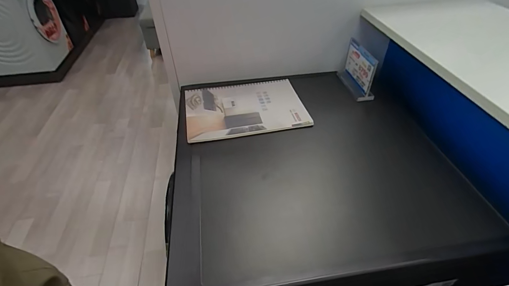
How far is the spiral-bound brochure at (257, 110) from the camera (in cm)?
71.5
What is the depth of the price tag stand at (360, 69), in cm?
75.1
